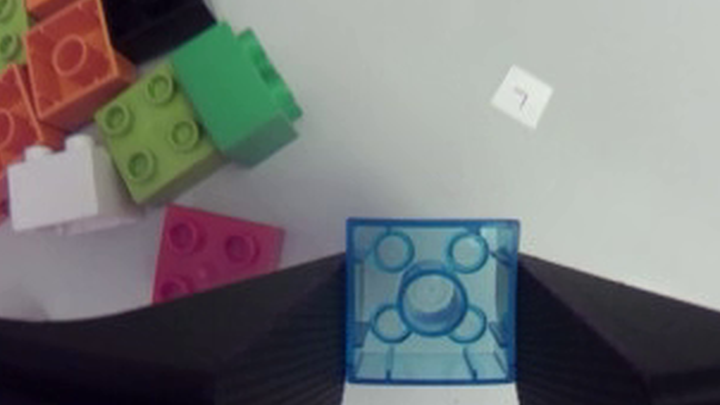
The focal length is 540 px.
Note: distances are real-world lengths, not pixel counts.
how far away is point (118, 306) from point (32, 256)
Tell me briefly.
3.9 cm or so.

how far away is point (685, 70) from point (642, 67)
Tell me briefly.
1.8 cm or so.

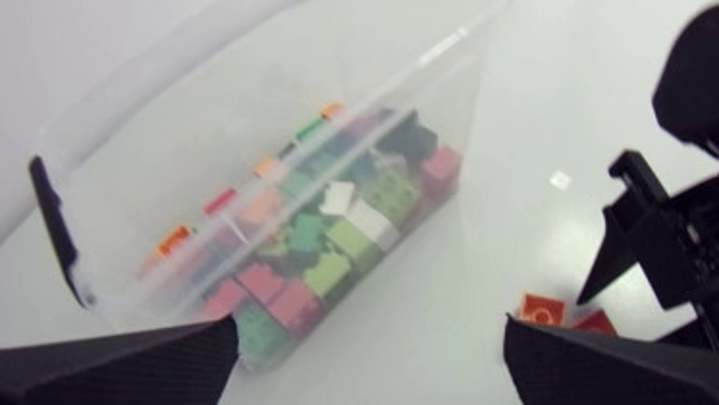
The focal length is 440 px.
how far away is point (394, 20) from the container at (253, 95)
Tell me briefly.
12.8 cm or so.

how far away is point (380, 2) from point (498, 373)
Tell me briefly.
28.7 cm or so.

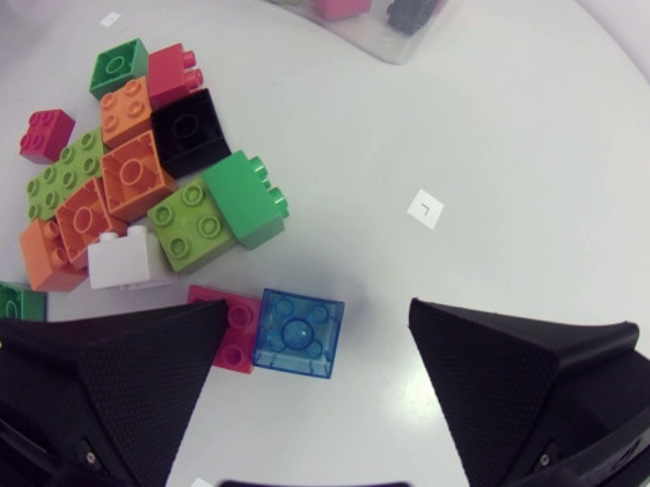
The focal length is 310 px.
how far away is the translucent blue brick at (298, 332) from the magenta brick at (226, 329)
Tell me briefly.
2.7 cm or so.

how far away is the green brick at (245, 196) from point (465, 45)
Tell me briefly.
18.9 cm or so.

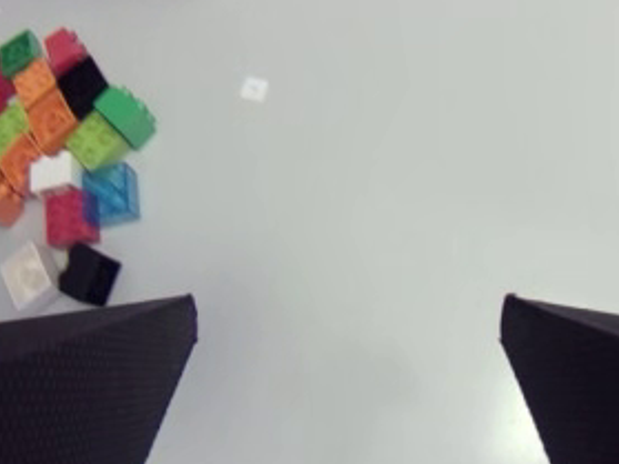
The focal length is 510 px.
how far away is point (278, 125) from point (325, 43)
Tell me briefly.
6.9 cm or so.

how far away is point (378, 61) from point (473, 305)
Tell me briefly.
17.2 cm or so.

